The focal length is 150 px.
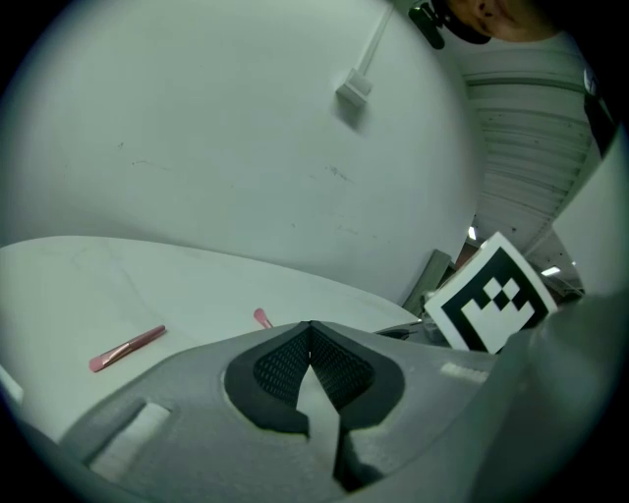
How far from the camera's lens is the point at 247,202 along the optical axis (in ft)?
1.165

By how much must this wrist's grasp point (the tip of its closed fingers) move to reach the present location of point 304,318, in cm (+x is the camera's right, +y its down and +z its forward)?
(-2.5, 8.2, 16.6)

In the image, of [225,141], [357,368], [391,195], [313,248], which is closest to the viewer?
[357,368]

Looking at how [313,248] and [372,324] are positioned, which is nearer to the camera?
[372,324]

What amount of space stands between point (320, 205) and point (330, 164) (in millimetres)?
127

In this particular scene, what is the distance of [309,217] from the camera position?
0.440m

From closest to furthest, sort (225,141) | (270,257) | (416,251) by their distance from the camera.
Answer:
(225,141) → (270,257) → (416,251)

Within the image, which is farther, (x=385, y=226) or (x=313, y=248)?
(x=385, y=226)

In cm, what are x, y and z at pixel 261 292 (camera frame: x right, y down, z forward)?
(-10.8, 9.0, 30.2)

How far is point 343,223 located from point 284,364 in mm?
469

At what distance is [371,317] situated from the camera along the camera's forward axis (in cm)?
36.2

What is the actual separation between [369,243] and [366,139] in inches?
15.21

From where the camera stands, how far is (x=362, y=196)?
486mm

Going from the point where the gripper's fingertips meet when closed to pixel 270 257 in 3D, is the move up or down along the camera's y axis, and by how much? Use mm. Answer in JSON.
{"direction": "up", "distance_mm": 31}

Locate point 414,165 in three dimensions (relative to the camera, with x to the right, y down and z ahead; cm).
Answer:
(44.9, -37.6, 52.8)

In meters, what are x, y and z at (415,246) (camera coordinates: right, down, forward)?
(0.597, -0.025, 0.764)

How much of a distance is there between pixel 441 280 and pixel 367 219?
3.261 ft

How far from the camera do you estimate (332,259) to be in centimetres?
54.0

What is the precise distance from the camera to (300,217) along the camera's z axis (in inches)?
16.89

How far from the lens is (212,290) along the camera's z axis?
244mm

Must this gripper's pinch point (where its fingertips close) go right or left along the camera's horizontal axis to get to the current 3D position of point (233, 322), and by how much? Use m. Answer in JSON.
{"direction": "left", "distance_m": 0.132}

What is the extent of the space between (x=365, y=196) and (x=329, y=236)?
0.190 meters

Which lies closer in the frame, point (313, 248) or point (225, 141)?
point (225, 141)

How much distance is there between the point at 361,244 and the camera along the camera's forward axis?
57.0 centimetres

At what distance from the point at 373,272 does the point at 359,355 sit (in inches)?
26.56

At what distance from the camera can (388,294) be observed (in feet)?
2.739

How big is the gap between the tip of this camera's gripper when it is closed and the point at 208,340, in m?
0.169
